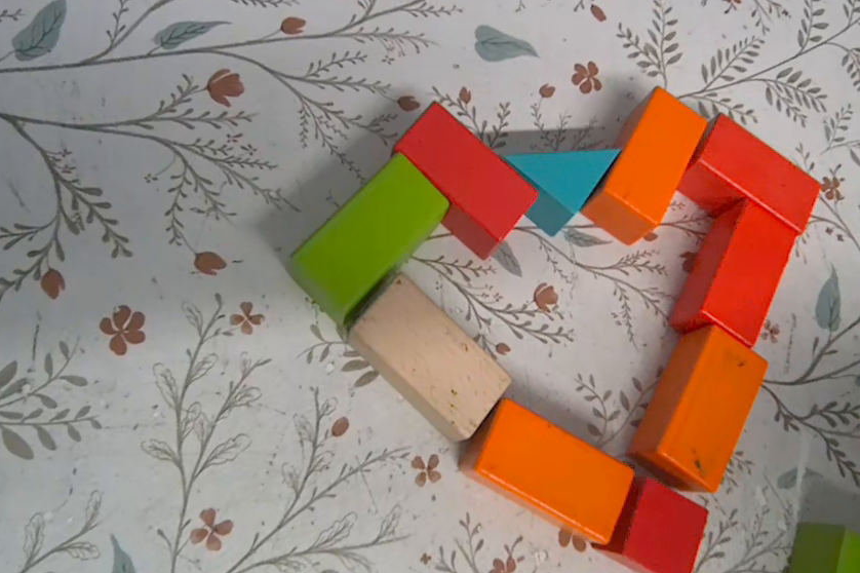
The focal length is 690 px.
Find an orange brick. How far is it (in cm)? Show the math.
Location: (710, 383)
Endpoints: (668, 480), (732, 336)
Size in pixels = √((732 - 668)² + (480 - 336)²) = 158 px
Physical size ≈ 6.3 cm
Distance from the camera = focal length × physical size / size in pixels = 690 × 6.3 / 158 = 27.5 cm
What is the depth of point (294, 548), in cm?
26.2
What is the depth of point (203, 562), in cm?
25.4
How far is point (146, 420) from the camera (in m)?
0.261
